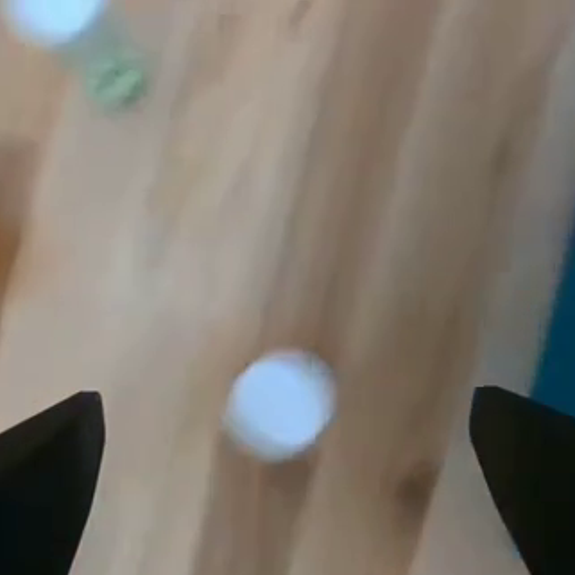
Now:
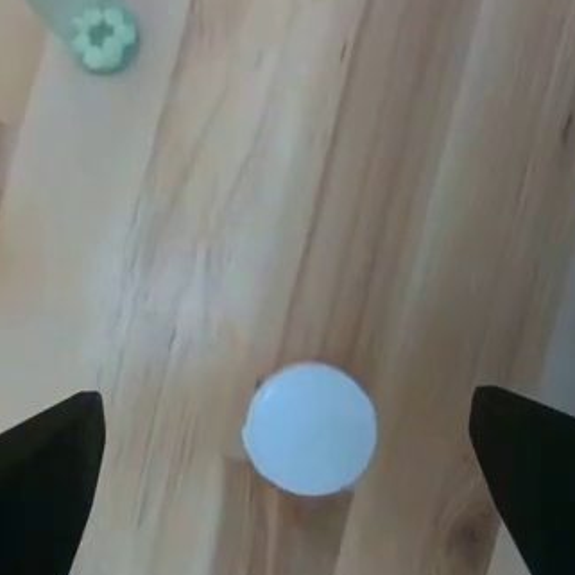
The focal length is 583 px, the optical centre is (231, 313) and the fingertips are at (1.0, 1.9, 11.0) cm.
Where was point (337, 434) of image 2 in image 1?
[307, 409]
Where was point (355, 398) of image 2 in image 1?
[324, 378]
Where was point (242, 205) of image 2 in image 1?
[233, 216]
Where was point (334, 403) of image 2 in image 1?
[305, 384]
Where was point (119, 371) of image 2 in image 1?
[128, 358]
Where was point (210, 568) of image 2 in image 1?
[202, 525]
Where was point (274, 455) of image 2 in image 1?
[254, 431]
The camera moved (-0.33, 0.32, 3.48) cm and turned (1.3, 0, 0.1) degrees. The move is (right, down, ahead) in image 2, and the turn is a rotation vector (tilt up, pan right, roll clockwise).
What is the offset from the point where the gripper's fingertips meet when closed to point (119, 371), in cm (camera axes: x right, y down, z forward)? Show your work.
Same point in image 1: (128, 358)
Lens distortion: small
Without the rotation = (128, 358) rotated by (-1.3, 0, -0.1) degrees = (128, 372)
Parallax in x = 128 - 119 = 9 px, too small to triangulate
Depth ≈ 17.8 cm
Right of the camera = (x - centre x) × depth / focal length = (119 - 231) × 17.8 / 583 = -3.4 cm
Down from the camera = (y - centre y) × depth / focal length = (371 - 313) × 17.8 / 583 = 1.8 cm
Offset = (right, down, depth) - fingertips = (-3.4, 1.8, 17.8) - (1.0, 1.9, 11.0) = (-4.4, -0.1, 6.8) cm
Between the fingers? no
